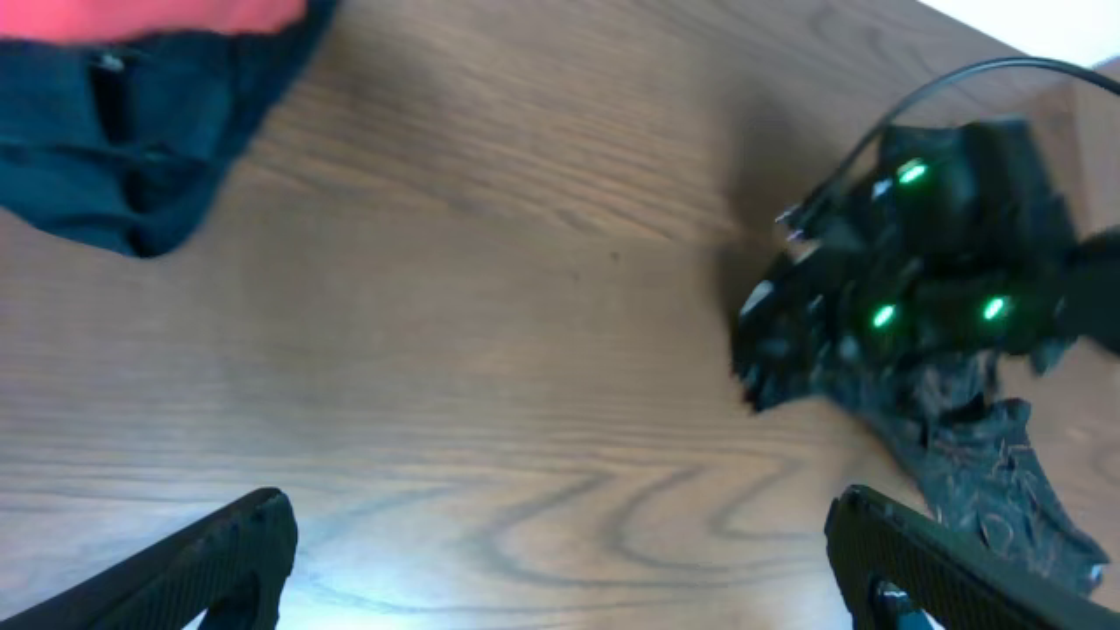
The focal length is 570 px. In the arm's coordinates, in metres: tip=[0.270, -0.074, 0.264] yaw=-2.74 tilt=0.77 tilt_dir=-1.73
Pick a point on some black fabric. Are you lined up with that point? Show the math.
Black fabric: at (130, 116)
Where the gripper would land if lowered vertically: (347, 442)
Error right in the picture ≈ -0.111 m
Error up in the picture ≈ 0.147 m
Picture right, in the arm's axes = (cos(yaw), sin(yaw)) = (cos(-2.74), sin(-2.74)) = (-0.920, -0.391)
Picture up, in the arm's axes = (-sin(yaw), cos(yaw)) = (0.391, -0.920)
Move = error right × picture right + error up × picture up = -0.111 × (-0.920, -0.391) + 0.147 × (0.391, -0.920) = (0.160, -0.092) m
Goal = tip + move = (0.270, -0.074) + (0.160, -0.092) = (0.430, -0.166) m
Distance to move = √(0.160² + (-0.092)²) = 0.185 m
Lined up (within 0.02 m)? 0.185 ≥ 0.02, so no
